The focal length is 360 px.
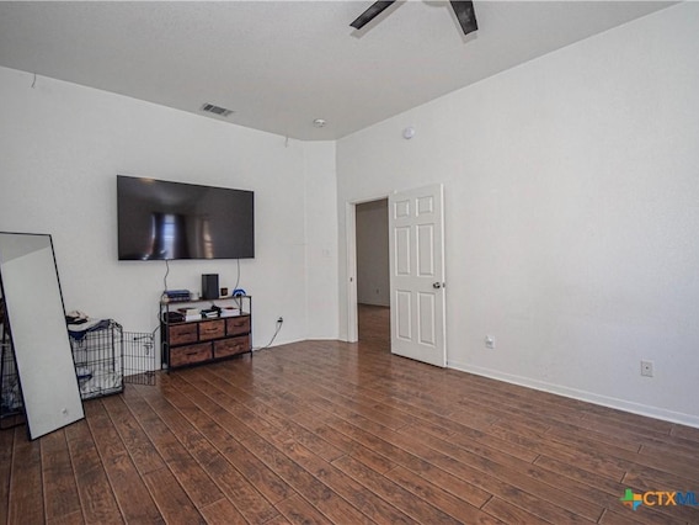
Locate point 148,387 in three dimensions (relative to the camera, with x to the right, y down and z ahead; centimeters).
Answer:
(-194, 120, 335)

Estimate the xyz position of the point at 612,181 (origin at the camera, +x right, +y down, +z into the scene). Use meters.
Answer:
(2.08, -0.64, 2.95)

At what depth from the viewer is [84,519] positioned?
1639 mm

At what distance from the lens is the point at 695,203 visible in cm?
262

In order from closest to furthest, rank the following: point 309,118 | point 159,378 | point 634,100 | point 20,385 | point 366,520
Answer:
1. point 366,520
2. point 20,385
3. point 634,100
4. point 159,378
5. point 309,118

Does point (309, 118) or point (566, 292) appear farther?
point (309, 118)

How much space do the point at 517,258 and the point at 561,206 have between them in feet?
1.92

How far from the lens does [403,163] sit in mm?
4468

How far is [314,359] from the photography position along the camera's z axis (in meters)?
4.30

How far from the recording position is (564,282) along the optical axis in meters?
3.21

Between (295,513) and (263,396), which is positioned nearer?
(295,513)

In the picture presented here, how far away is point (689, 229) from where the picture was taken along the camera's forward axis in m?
2.64

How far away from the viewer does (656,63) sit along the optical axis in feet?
9.02

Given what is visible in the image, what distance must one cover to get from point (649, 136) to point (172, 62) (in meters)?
3.90

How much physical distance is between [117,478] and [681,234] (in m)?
3.99

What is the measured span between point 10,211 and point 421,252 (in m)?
4.05

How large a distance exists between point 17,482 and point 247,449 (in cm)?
124

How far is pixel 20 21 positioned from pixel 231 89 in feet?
5.40

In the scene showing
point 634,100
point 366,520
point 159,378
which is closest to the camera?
point 366,520

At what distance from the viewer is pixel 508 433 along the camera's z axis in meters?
2.52

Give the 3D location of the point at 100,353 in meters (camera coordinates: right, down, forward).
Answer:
(-2.50, 0.91, 3.47)

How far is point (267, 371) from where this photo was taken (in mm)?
3829

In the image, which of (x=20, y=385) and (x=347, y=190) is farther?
(x=347, y=190)
